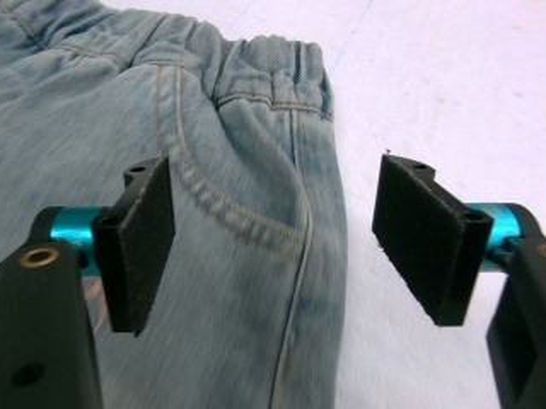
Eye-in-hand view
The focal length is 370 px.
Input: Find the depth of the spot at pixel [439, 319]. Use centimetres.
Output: The depth is 8.4 cm.
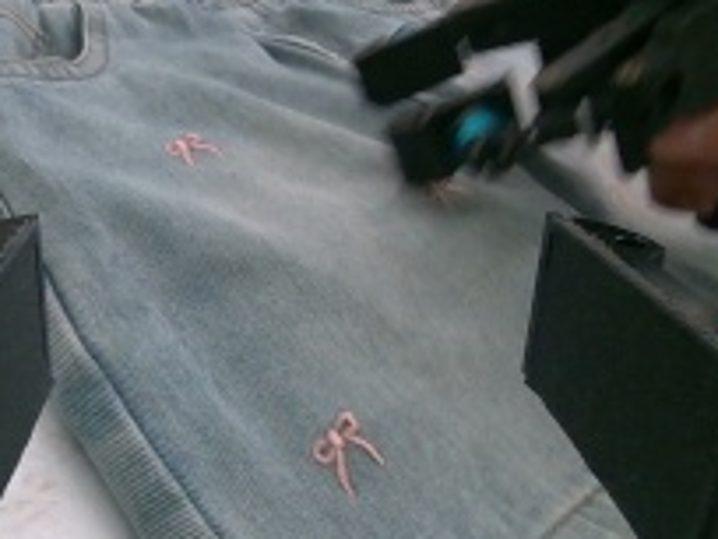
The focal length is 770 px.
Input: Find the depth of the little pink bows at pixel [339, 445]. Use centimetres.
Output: The depth is 18.7 cm.
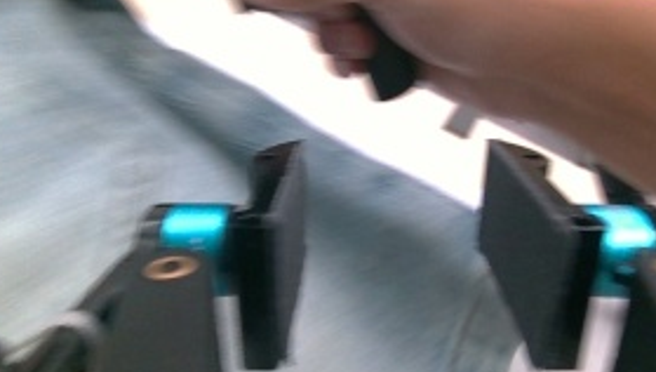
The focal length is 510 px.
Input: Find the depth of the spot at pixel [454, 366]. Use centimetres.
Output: The depth is 19.3 cm.
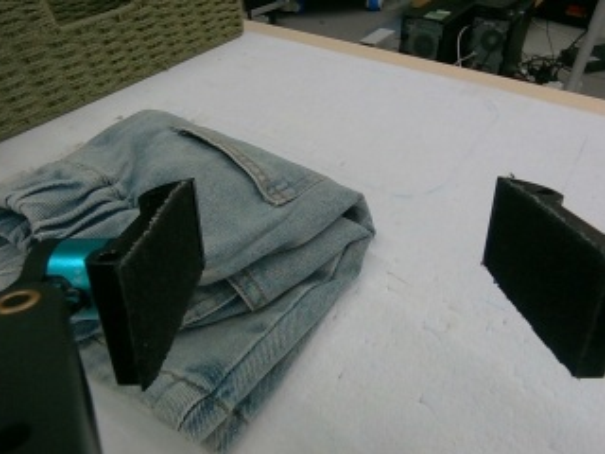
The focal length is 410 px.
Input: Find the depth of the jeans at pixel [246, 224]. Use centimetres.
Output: The depth is 21.1 cm.
